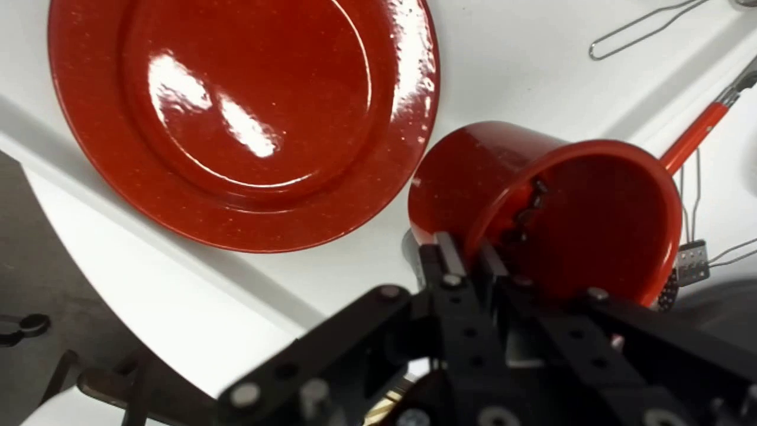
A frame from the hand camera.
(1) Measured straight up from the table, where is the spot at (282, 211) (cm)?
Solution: 1.7 cm
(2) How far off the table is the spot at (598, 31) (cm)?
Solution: 0.0 cm
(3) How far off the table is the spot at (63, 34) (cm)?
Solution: 2.0 cm
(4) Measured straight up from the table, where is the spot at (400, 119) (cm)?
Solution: 1.6 cm
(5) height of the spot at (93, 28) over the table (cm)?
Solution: 1.6 cm
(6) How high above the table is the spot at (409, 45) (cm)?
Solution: 1.6 cm
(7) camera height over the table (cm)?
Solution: 33.3 cm
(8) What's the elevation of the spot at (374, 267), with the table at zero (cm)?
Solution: 0.0 cm
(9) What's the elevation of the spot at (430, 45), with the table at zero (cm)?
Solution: 1.9 cm
